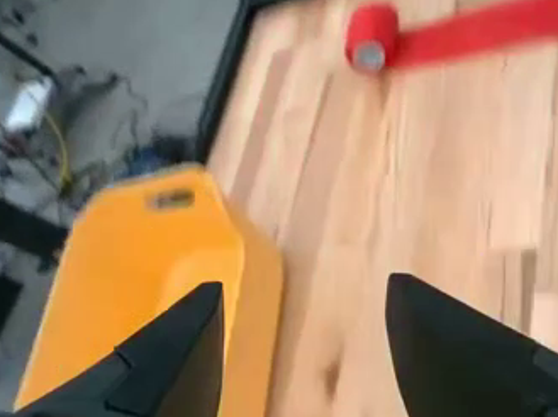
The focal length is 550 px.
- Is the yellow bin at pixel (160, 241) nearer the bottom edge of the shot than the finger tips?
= no
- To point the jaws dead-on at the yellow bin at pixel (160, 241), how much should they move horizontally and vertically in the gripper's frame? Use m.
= 0.104 left, 0.155 down
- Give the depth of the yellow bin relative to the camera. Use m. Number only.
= 0.542
